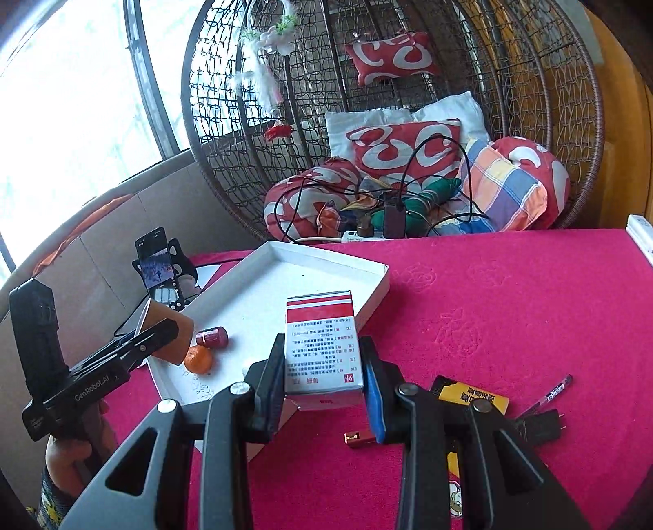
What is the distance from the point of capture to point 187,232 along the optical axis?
2.141ft

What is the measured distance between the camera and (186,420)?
0.210 ft

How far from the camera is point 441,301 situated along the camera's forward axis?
0.29 m

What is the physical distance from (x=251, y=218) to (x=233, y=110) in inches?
14.43

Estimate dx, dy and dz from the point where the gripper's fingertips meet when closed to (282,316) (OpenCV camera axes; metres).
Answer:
(-0.060, 0.021, 0.224)

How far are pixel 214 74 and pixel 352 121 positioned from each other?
50.5 centimetres

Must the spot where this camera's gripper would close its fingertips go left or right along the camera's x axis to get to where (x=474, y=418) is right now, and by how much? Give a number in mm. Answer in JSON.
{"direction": "right", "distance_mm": 46}

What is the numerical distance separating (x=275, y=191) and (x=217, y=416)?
55.6 centimetres

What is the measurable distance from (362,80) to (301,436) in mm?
1023

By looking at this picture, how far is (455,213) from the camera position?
0.50 metres

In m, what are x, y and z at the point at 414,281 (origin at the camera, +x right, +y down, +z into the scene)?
(0.126, 0.009, 0.336)

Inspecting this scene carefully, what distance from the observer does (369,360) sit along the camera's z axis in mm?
93

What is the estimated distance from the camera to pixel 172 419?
59mm

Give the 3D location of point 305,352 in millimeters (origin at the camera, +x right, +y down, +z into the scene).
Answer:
(-8, 32, 103)

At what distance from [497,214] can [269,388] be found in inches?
19.22

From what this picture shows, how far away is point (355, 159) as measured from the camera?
2.470 ft

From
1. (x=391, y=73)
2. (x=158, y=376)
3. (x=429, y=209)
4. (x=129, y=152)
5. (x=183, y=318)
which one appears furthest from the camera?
(x=391, y=73)

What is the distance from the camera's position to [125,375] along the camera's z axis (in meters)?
0.12

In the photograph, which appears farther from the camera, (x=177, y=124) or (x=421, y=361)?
(x=177, y=124)

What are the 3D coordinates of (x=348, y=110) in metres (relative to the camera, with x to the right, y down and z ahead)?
(0.096, -0.640, 0.818)

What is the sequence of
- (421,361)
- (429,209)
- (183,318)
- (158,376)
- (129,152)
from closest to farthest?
(183,318)
(421,361)
(158,376)
(429,209)
(129,152)

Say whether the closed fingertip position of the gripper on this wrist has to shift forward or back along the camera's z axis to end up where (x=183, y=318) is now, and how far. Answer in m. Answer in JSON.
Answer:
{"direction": "forward", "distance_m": 0.071}

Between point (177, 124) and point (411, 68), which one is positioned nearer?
point (411, 68)

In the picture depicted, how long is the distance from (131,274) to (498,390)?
720 mm

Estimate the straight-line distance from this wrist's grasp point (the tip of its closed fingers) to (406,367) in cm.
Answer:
15.1

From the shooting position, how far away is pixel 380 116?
0.78m

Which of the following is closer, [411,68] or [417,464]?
[417,464]
